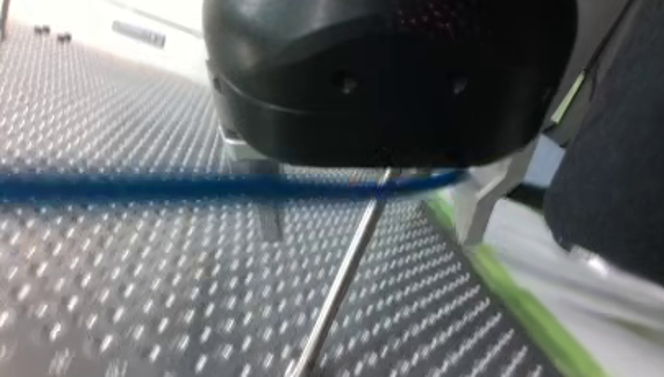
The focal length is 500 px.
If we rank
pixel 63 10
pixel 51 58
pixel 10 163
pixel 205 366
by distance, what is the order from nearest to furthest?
1. pixel 205 366
2. pixel 10 163
3. pixel 51 58
4. pixel 63 10

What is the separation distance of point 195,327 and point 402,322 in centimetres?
13.8

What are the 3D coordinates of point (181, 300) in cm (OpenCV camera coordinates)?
(-7.6, 5.7, 25.2)

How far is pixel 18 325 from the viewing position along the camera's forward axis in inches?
7.79

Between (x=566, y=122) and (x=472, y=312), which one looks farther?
(x=566, y=122)

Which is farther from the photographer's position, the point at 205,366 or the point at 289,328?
the point at 289,328

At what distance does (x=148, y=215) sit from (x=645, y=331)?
0.481 metres

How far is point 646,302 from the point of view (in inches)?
25.47

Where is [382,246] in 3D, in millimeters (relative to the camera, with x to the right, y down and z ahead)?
(44, 50, 430)

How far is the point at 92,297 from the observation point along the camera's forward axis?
0.758 ft

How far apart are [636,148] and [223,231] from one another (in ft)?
2.302

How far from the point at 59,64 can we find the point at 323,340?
52.3 cm

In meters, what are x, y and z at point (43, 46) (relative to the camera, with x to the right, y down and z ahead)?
(-0.364, -0.179, 0.639)

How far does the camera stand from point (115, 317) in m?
0.226

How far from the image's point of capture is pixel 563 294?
508 millimetres

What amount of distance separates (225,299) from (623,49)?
2.733 ft

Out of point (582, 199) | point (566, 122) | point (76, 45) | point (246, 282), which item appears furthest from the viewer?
point (566, 122)

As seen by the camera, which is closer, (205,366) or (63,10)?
(205,366)

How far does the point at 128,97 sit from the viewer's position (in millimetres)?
572

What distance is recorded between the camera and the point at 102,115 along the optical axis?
0.475 meters

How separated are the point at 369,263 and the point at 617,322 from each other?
281 millimetres

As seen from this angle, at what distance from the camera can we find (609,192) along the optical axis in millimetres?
792

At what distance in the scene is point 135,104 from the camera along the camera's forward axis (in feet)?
1.814
